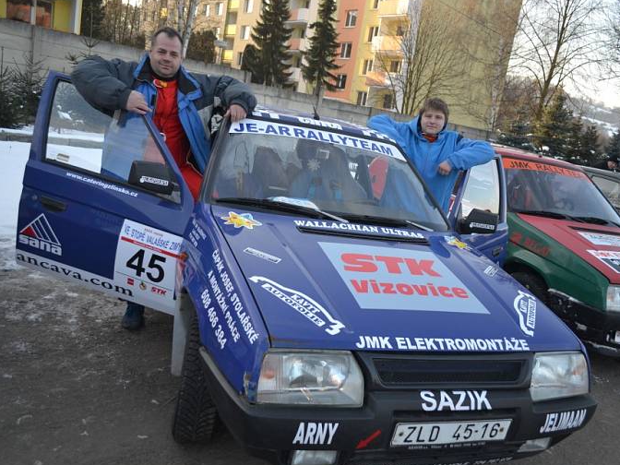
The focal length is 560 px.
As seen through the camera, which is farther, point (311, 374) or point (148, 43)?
point (148, 43)

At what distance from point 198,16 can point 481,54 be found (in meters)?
20.2

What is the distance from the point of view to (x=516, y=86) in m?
33.0

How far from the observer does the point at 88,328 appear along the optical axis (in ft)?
13.2

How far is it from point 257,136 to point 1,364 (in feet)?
6.73

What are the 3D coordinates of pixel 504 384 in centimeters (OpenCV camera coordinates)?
(79, 62, 225)

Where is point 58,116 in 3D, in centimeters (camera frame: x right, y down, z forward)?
(-166, -76, 371)

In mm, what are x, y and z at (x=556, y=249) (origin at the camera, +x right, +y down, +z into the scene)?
(2106, 146, 4696)

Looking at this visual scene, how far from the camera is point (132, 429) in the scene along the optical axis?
9.34ft

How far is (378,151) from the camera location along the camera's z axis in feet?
12.3

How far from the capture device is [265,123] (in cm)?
356

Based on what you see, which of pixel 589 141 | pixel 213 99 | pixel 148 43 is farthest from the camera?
pixel 148 43

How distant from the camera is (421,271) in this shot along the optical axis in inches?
105

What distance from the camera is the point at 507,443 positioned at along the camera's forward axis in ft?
7.35

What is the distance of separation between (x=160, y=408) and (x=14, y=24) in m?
16.2

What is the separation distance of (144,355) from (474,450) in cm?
231

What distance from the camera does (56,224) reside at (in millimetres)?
3469

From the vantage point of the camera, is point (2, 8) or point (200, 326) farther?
point (2, 8)

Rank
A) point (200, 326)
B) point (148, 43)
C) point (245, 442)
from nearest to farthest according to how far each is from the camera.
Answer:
point (245, 442) → point (200, 326) → point (148, 43)

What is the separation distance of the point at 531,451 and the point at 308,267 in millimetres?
1250

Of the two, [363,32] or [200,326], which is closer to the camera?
[200,326]

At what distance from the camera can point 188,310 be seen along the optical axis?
2.74 meters

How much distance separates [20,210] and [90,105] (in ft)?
2.62
